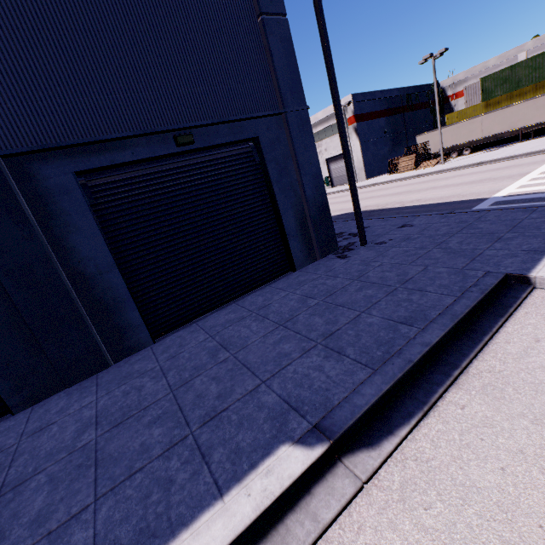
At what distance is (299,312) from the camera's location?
6426 mm

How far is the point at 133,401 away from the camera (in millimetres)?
4984

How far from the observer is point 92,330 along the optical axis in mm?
6297

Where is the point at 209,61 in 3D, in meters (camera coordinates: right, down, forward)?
(-1.69, -5.61, 7.25)

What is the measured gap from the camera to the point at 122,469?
143 inches

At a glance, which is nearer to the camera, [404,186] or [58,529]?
[58,529]

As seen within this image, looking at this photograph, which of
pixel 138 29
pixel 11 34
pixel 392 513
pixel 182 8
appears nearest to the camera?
pixel 392 513

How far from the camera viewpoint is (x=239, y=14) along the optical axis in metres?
7.55

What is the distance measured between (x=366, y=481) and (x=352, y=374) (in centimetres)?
139

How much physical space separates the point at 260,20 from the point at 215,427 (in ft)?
33.4

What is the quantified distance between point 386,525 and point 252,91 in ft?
31.3

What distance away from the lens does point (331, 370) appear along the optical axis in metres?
4.25

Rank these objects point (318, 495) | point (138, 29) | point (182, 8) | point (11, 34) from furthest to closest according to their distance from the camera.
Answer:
1. point (182, 8)
2. point (138, 29)
3. point (11, 34)
4. point (318, 495)

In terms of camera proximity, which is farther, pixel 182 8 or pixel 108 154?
pixel 182 8

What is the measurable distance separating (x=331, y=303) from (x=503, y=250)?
4.22 m

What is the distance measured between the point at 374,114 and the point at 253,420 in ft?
145

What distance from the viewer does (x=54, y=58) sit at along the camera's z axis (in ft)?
18.4

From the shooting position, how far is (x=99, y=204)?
6559 mm

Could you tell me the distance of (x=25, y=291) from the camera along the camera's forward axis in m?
5.59

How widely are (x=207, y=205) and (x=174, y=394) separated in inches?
204

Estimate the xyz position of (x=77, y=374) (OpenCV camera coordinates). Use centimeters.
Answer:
(-444, 232, 622)

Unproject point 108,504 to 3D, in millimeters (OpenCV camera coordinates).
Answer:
(-1933, 2736, 3213)

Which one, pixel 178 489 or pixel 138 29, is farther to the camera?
pixel 138 29
